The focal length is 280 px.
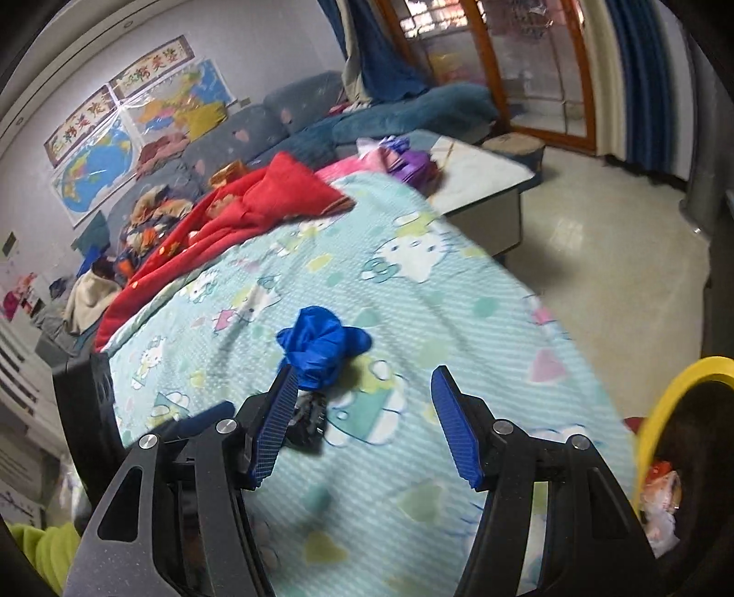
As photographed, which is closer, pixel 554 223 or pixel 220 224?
pixel 220 224

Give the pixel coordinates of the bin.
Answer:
[661,404]

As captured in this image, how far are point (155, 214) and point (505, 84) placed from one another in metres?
2.805

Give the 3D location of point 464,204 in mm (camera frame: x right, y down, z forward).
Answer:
(227, -221, 588)

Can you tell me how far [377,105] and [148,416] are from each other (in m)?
2.263

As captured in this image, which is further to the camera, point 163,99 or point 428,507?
point 163,99

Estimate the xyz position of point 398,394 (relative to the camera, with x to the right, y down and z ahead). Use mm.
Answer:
(24, 67, 194)

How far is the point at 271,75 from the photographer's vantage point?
2.114 m

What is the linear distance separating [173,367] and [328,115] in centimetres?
269.3

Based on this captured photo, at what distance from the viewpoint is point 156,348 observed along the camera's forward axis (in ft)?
1.225

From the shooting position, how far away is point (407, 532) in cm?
12.3

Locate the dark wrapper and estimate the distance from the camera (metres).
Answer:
(308, 425), 0.187 metres

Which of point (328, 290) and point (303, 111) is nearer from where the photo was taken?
point (328, 290)

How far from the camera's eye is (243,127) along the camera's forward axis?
6.579 feet

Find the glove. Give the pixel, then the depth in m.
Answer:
[321, 349], 0.211 m

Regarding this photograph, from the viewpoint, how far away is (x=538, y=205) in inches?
43.42

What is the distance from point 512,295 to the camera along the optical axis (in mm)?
207

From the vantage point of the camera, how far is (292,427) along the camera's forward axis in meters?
0.184

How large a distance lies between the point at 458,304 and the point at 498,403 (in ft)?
0.305

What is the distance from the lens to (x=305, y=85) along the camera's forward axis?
215.3 cm
